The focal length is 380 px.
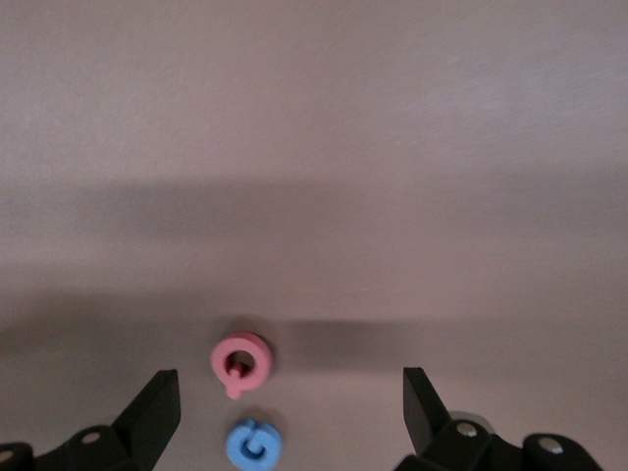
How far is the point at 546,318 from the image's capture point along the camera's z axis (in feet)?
0.65

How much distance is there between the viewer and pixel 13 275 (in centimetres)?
21.7

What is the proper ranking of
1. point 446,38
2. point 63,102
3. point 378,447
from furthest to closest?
point 378,447, point 63,102, point 446,38

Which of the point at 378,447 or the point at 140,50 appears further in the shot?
the point at 378,447

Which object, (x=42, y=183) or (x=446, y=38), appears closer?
(x=446, y=38)

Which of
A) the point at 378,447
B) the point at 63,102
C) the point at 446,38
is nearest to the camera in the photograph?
the point at 446,38

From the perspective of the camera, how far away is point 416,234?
0.19 metres

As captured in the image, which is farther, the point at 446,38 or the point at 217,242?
the point at 217,242

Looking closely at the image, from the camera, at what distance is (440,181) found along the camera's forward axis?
0.19 metres

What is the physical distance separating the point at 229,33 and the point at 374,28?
0.227 ft

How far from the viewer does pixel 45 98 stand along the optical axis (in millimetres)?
196

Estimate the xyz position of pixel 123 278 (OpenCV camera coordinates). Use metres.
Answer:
(-0.108, 0.023, 0.212)

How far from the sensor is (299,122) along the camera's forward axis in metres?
0.19

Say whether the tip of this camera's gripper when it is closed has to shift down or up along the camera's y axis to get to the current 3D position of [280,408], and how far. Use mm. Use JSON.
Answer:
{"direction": "down", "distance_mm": 40}

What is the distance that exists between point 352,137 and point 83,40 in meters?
0.14

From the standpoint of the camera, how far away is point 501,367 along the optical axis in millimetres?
204

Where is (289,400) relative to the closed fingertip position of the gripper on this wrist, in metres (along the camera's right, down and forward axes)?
(-0.005, 0.035, 0.055)

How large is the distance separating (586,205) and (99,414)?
0.30m

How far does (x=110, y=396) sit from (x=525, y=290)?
0.24 metres

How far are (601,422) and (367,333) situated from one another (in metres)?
0.14

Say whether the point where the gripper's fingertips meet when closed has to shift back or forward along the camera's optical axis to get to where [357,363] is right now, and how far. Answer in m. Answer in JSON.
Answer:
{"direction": "forward", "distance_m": 0.047}

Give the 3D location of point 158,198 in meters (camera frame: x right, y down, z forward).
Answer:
(-0.084, -0.020, 0.201)

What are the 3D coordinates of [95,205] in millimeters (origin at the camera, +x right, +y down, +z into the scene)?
(-120, -17, 205)

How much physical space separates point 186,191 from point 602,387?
24.5 cm

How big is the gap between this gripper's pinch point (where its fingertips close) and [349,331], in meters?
0.05

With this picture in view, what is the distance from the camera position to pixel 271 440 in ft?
0.72

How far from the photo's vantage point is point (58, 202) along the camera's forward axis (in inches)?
8.12
